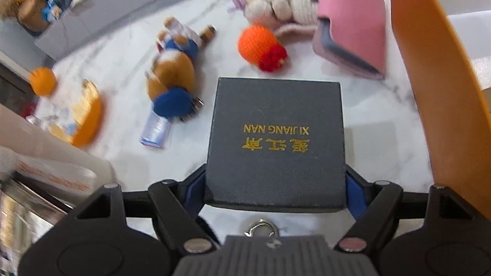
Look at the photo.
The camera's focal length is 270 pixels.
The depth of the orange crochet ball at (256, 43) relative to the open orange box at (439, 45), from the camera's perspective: farther.
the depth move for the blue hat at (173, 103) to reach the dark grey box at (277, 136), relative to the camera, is closer
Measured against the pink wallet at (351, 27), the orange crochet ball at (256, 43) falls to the left in the image.
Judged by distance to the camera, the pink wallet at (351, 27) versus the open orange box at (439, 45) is farther.
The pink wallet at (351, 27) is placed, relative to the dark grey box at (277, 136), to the right in this shot.
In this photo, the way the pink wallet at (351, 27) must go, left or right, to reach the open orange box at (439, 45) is right.
